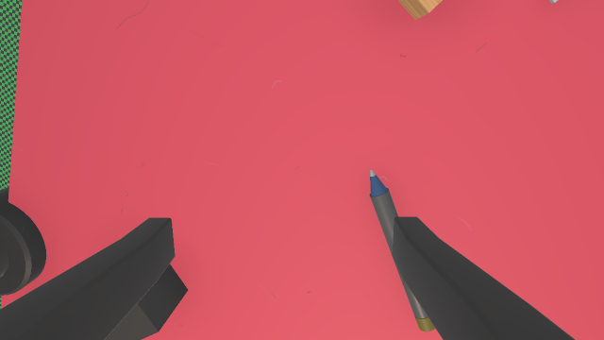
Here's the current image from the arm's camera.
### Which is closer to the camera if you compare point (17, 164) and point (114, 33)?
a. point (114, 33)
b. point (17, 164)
a.

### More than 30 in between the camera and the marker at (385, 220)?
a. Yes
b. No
b.

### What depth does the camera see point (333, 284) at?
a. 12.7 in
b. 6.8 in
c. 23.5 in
a.

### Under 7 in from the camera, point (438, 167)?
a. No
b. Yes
a.

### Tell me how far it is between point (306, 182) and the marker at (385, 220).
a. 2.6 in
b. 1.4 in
a.

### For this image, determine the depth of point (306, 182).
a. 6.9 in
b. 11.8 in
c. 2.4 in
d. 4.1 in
b.

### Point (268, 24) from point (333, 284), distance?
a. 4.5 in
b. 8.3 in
b.

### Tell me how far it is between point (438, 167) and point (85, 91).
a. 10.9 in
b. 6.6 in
a.

